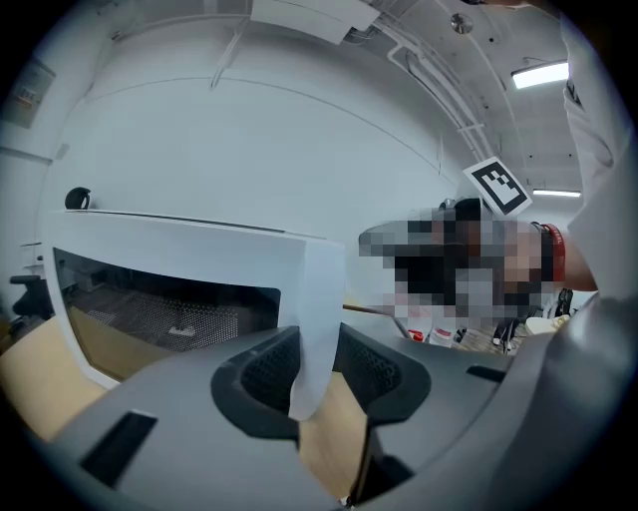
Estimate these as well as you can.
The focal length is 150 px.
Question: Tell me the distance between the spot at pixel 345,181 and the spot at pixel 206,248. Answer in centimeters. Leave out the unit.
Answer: 136.1

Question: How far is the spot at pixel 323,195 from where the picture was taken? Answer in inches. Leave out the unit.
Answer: 47.1

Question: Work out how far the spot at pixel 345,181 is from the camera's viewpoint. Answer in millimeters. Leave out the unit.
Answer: 1247

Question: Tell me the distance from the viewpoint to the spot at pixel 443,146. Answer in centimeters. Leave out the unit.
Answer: 175.4

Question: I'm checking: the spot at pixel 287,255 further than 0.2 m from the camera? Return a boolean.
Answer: false

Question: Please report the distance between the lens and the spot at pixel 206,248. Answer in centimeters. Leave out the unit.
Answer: 7.9

